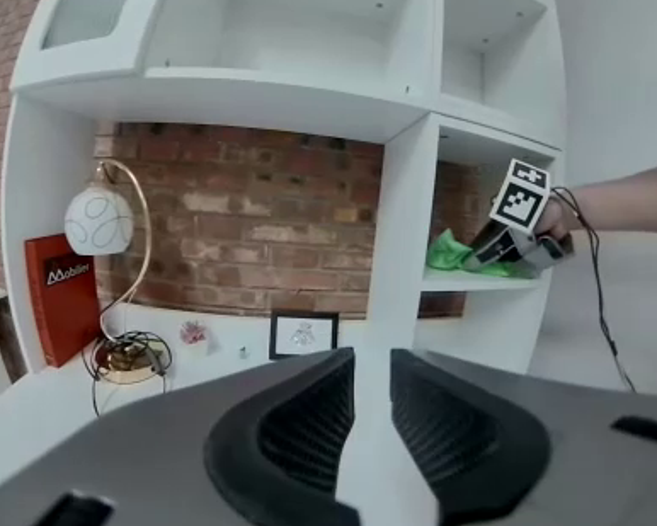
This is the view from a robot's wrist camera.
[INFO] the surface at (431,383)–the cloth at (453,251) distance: 396 mm.
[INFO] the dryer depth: Not in view.
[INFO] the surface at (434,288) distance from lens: 367 mm.
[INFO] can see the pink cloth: No.
